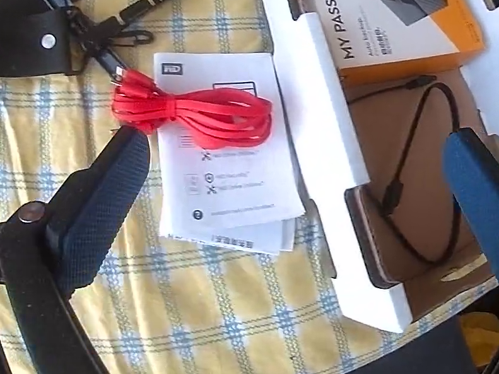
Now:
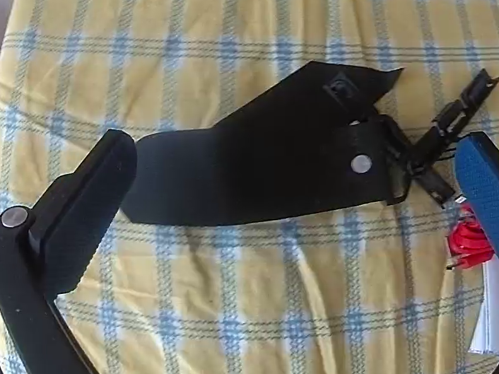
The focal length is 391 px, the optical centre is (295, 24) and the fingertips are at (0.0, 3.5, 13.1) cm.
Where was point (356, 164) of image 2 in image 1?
[44, 41]
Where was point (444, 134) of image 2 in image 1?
[124, 23]
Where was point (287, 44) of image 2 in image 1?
out of view
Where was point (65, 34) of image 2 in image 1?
out of view
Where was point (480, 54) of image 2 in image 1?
out of view
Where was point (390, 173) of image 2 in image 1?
[71, 50]
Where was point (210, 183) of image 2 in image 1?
out of view
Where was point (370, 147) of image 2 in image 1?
[56, 29]
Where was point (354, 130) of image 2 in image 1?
[46, 16]
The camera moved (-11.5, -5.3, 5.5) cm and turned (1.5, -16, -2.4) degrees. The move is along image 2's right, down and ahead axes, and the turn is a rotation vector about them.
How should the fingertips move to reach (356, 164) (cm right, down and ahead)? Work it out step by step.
Same point in image 1: (44, 41)
Lens distortion: too large to triangulate
Depth: about 16.9 cm
Right of the camera: about 2.8 cm
Down from the camera: about 6.4 cm
From the fingertips = (right, down, depth) - fingertips = (2.8, 6.4, 16.9) - (0.0, 3.5, 13.1) = (2.8, 2.9, 3.8) cm
Is that point where the fingertips would close? no
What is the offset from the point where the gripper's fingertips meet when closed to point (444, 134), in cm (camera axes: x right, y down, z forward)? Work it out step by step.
Same point in image 1: (124, 23)
Lens distortion: too large to triangulate
Depth: about 18.4 cm
Right of the camera: about 7.6 cm
Down from the camera: about 5.6 cm
From the fingertips = (right, down, depth) - fingertips = (7.6, 5.6, 18.4) - (0.0, 3.5, 13.1) = (7.6, 2.1, 5.3) cm
Is that point where the fingertips would close? no
